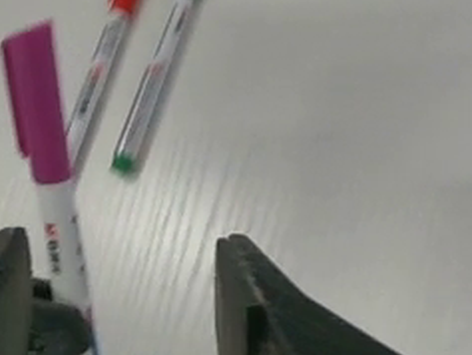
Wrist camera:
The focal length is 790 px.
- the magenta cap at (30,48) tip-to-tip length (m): 0.04
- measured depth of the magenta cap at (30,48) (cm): 19
